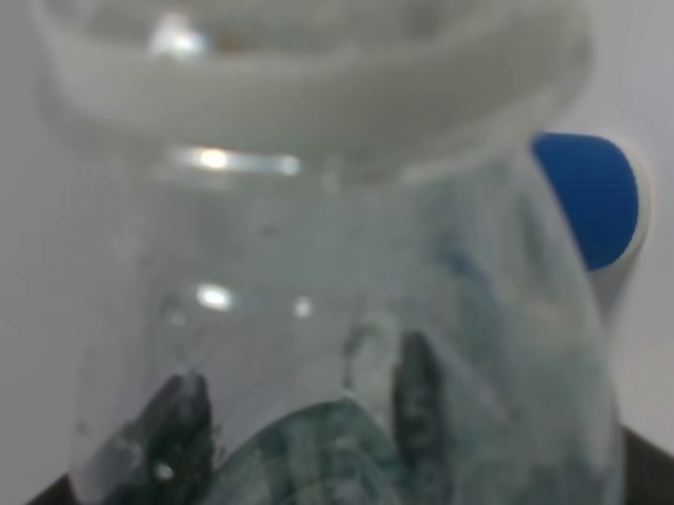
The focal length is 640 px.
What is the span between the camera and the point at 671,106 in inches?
9.54

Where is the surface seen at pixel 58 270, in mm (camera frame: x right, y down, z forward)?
(-137, 11, 319)

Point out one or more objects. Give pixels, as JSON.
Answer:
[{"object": "bottle", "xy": [348, 296]}, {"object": "probably-green label", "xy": [306, 463]}]

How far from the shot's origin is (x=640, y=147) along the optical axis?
0.851 ft

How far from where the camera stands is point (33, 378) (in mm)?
317

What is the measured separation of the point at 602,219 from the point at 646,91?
0.053m

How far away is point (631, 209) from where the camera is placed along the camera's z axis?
25.9 cm

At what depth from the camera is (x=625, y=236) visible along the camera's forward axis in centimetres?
26.2

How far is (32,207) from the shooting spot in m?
0.318

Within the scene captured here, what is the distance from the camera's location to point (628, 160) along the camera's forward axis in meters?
0.265

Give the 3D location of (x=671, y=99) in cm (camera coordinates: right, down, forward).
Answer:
(12.6, -5.6, 24.2)

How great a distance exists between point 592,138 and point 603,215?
0.119 ft

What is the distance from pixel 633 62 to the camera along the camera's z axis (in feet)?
0.857
